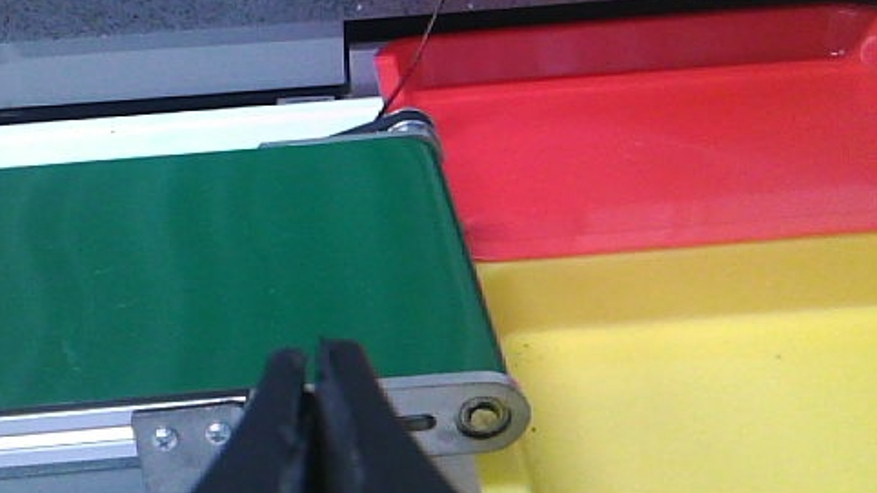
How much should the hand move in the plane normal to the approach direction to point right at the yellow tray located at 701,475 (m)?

right by 0.13 meters, down by 0.13 meters

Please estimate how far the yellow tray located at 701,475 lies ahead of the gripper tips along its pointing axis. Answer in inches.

roughly 6 inches

